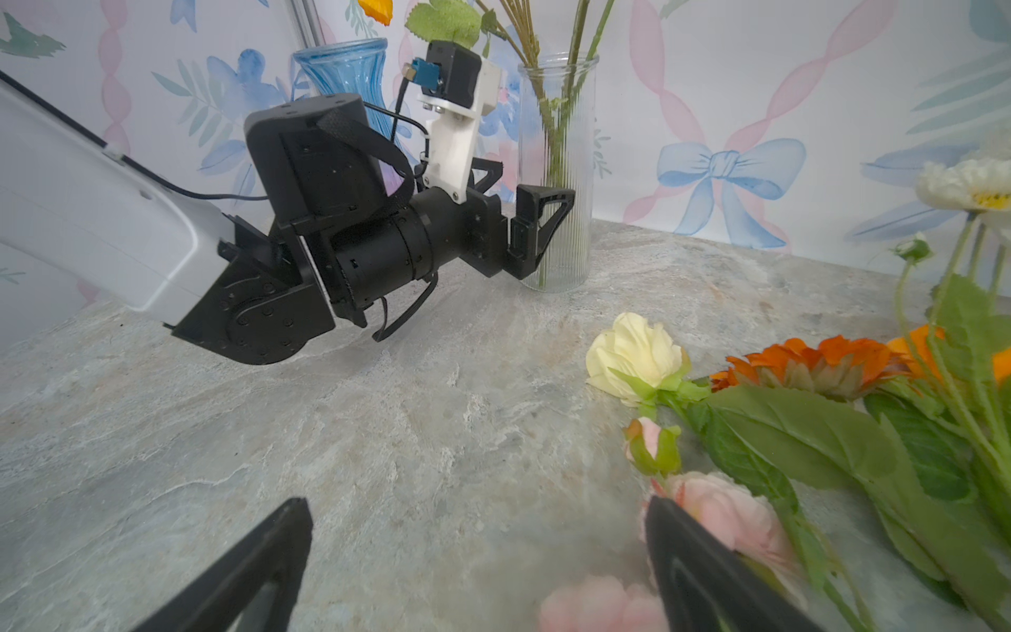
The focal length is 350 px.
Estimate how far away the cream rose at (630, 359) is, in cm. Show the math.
True size ≈ 6.6 cm
Opposite edges: (601, 389), (663, 328)
Size in pixels = √((663 − 601)² + (389 − 328)²) = 87 px
Depth = focal length × true size ÷ size in pixels = 350 × 6.6 ÷ 87 = 26.6 cm
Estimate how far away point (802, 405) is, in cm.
21.1
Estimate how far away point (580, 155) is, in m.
0.330
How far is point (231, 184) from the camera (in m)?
0.626
